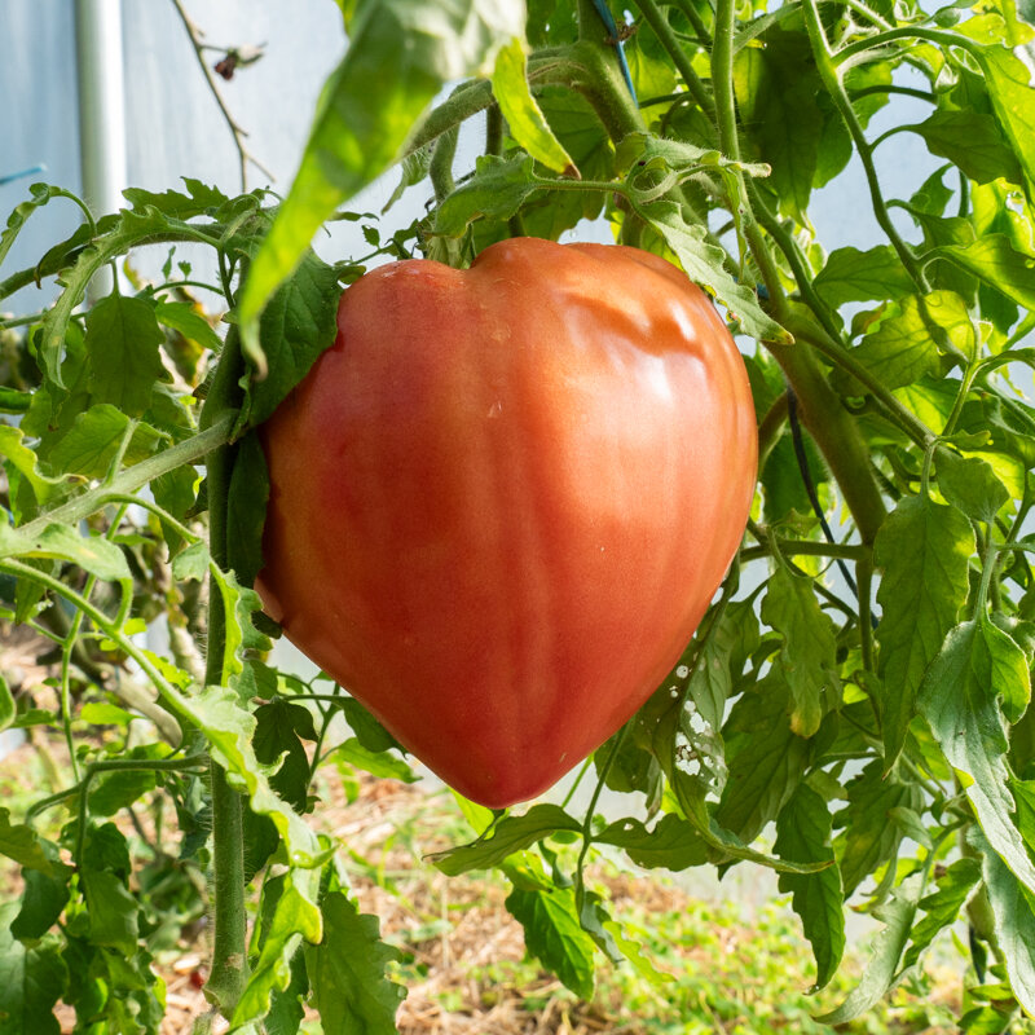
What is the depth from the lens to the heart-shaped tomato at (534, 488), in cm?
24.8
